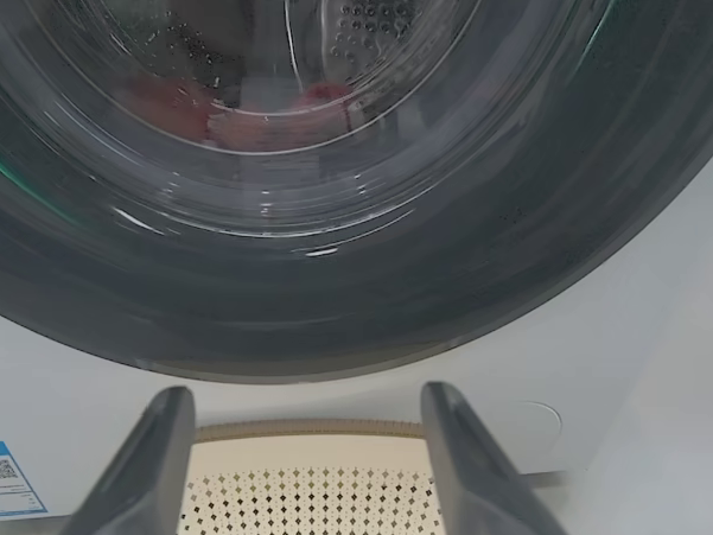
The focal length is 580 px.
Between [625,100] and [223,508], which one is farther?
[223,508]

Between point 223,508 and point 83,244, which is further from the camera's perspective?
point 223,508

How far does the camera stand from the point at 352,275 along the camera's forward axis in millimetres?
334

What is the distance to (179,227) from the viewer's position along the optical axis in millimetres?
326

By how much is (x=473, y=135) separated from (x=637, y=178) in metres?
0.083

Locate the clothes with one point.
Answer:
[274, 125]

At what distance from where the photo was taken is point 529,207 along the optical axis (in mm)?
322

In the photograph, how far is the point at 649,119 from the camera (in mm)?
296

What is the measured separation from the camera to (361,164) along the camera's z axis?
0.329m

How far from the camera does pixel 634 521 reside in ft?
1.808

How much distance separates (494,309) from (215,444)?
216 millimetres

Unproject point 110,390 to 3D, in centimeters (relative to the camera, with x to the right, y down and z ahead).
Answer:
(-16.7, 8.4, 37.8)

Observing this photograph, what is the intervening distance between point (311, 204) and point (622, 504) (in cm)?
45.1

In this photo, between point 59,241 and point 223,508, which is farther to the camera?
point 223,508

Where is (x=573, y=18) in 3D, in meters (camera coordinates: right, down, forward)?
(0.104, -0.119, 0.303)

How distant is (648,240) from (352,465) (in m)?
0.246

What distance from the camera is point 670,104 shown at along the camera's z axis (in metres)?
0.291

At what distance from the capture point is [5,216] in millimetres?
287
